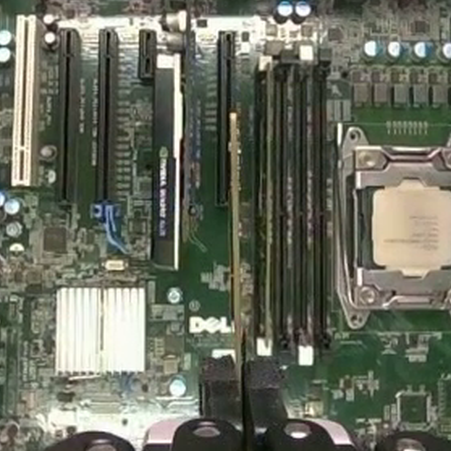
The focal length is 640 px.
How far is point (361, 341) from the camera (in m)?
0.327
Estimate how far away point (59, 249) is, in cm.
32.6
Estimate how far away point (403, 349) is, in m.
0.326
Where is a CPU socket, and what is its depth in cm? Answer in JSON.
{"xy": [408, 202], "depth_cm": 32.5}
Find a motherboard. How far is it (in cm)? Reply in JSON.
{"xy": [286, 154], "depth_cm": 33.2}
